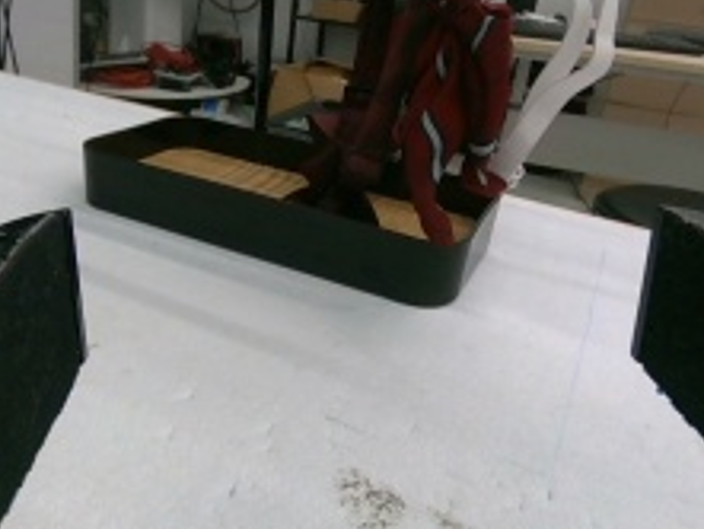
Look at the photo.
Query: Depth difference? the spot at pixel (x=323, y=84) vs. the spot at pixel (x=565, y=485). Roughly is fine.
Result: It's 244 cm farther away.
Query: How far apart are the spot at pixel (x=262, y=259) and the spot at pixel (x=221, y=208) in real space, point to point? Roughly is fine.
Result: I'd say 3 cm.
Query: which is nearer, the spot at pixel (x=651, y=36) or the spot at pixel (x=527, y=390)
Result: Looks like the spot at pixel (x=527, y=390).
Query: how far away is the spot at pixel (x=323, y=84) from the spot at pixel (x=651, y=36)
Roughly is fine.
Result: About 136 cm.
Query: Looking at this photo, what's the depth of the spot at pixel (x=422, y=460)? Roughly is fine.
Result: I'd say 21 cm.
